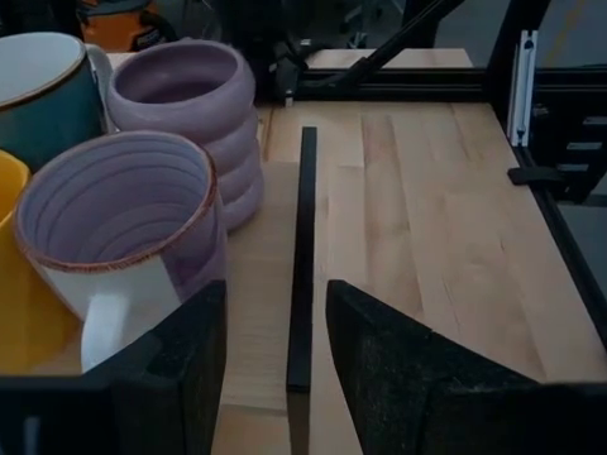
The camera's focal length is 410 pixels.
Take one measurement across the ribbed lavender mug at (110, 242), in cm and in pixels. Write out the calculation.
True size ≈ 7.6 cm
Edge pixels: (44, 277), (216, 188)
Size in the image = √((216 - 44)² + (277 - 188)²) = 194 px
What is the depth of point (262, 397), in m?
0.214
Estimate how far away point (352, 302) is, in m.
0.089
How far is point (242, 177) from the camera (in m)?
0.263
